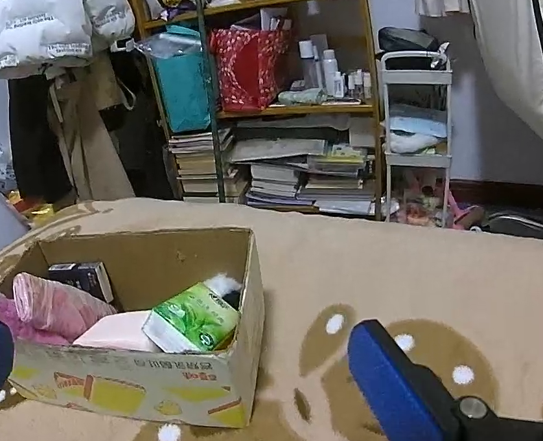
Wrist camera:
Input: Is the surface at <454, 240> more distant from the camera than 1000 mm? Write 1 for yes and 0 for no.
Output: 0
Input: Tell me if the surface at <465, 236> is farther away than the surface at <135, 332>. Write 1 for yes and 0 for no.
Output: 1
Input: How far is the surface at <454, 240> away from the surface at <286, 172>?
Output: 795 mm
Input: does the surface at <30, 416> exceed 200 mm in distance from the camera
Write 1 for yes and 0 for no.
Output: 1
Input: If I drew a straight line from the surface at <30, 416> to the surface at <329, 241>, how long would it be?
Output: 418 mm
